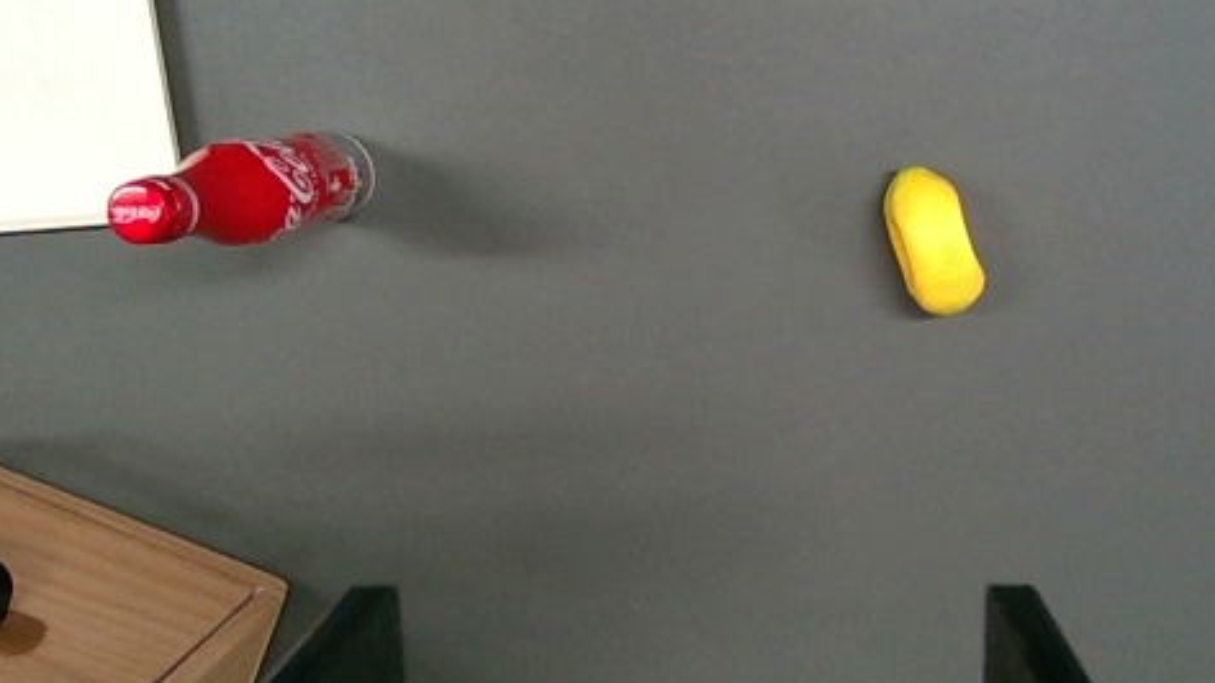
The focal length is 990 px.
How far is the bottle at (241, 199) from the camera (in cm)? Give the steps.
Real span ≈ 4.8 cm
Opposite edges: (235, 142), (246, 242)
Span in pixels = √((246 - 235)² + (242 - 142)²) = 101 px
Distance = focal length · real span / span in pixels = 990 · 4.8 / 101 = 47.0 cm
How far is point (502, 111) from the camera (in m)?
0.58
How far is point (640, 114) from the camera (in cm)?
57.7
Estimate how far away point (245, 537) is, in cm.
62.3
